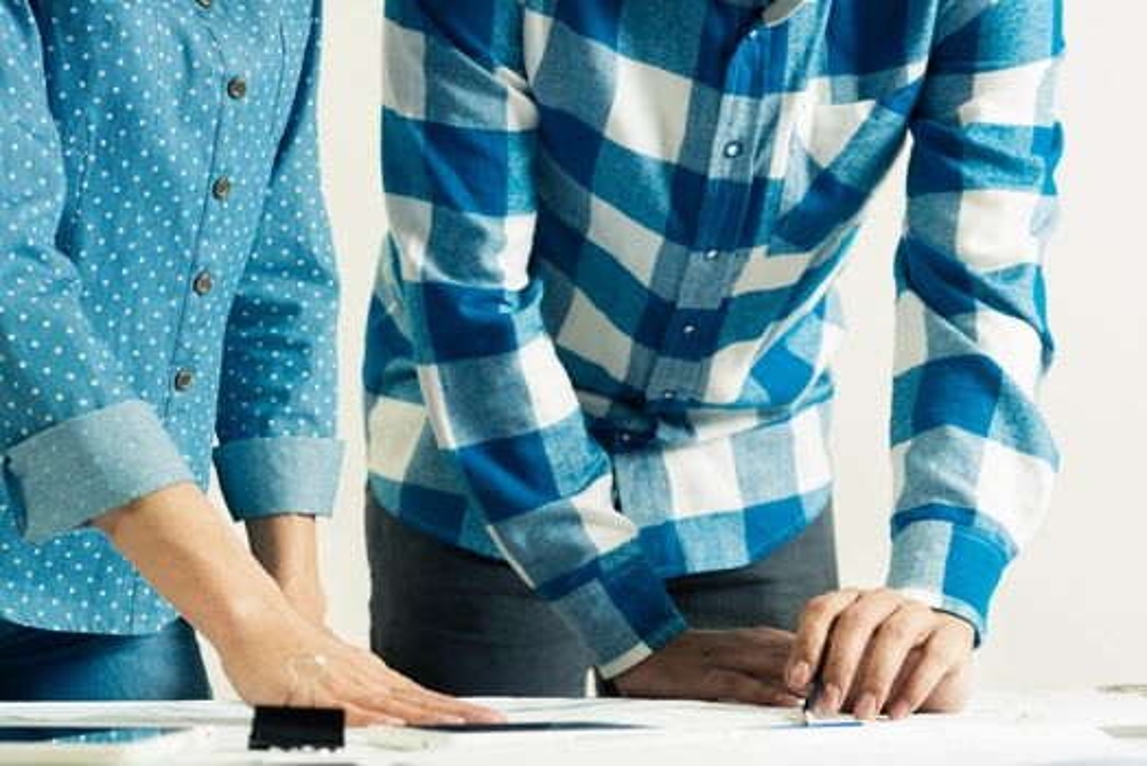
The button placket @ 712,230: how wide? Around 0.04m.
